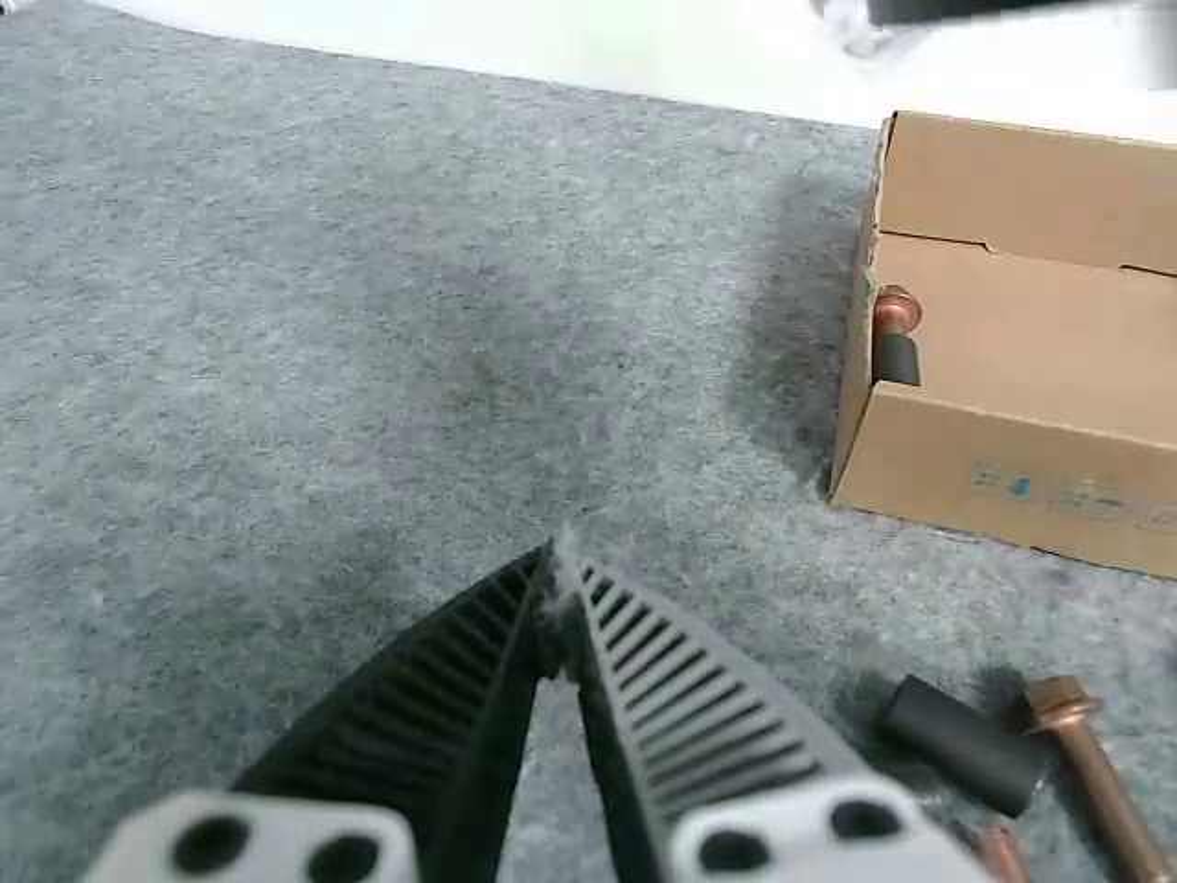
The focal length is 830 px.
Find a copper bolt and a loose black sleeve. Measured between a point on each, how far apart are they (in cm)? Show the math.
Copper bolt: at (1089, 780), depth ~ 18.7 cm
Loose black sleeve: at (957, 740), depth ~ 18.6 cm
Gap in the image plane ~ 3.2 cm
Depth gap = 18.7 - 18.6 = 0.1 cm
Straight-line distance = sqrt(gap in the image plane**2 + depth gap**2) = sqrt(3.2**2 + 0.1**2) = 3.2 cm
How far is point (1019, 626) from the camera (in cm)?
22.2
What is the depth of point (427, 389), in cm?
27.5
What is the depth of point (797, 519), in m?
0.243
